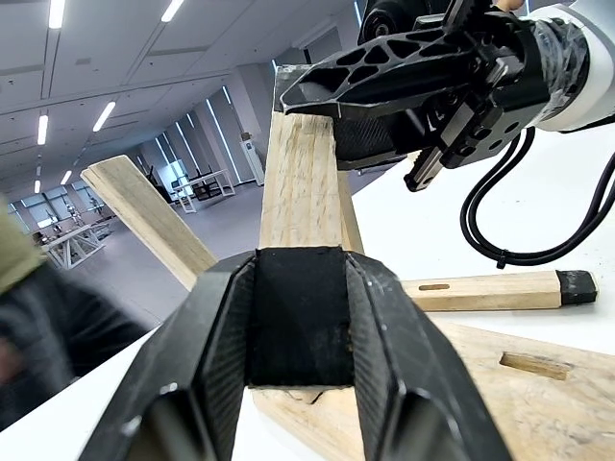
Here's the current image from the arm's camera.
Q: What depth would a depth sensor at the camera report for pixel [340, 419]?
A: 20.5 cm.
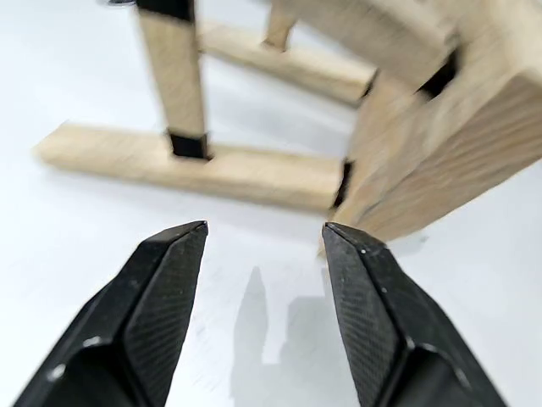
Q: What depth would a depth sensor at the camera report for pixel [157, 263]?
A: 6.5 cm.
